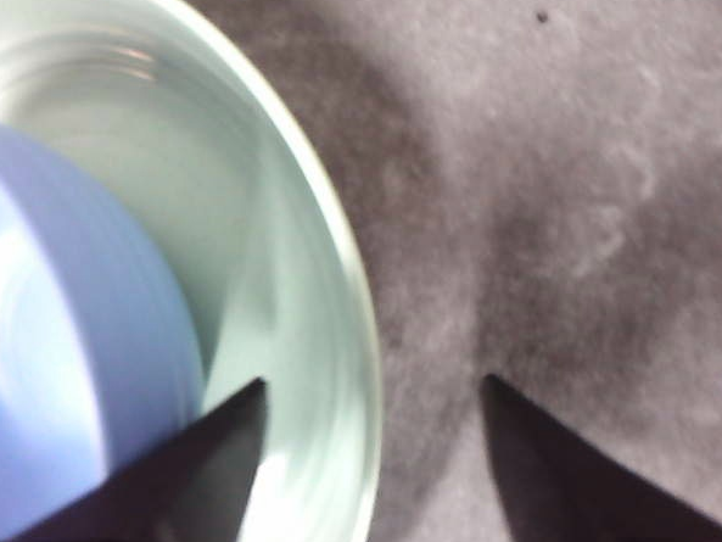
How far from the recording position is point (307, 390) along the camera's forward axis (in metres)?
0.141

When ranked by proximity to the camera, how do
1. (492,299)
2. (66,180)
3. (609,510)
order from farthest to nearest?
(492,299), (66,180), (609,510)

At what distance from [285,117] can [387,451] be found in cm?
8.4

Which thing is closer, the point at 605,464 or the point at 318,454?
the point at 605,464

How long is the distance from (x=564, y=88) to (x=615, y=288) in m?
0.043

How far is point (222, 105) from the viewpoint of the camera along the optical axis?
134 millimetres

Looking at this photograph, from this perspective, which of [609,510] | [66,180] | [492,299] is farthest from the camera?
[492,299]

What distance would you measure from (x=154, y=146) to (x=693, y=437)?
0.476ft

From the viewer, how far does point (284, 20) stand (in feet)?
0.435

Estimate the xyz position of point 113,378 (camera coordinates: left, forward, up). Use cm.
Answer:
(4.0, 9.1, -1.8)

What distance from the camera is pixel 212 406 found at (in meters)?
0.151

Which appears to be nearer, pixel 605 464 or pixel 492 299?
pixel 605 464

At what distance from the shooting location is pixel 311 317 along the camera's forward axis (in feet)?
0.446

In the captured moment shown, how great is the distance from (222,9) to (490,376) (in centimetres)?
11.1

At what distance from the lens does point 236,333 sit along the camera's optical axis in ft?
0.477

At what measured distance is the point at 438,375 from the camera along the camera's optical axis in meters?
0.129

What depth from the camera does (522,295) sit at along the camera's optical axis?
0.120m

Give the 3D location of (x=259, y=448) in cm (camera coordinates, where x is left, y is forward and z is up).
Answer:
(2.1, 11.6, -3.7)

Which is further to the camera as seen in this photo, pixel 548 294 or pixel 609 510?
pixel 548 294

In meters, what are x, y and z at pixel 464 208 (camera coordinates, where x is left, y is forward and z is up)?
(-0.023, 0.122, 0.014)

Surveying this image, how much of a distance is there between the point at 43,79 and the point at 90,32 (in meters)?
0.026

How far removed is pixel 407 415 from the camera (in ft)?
0.438
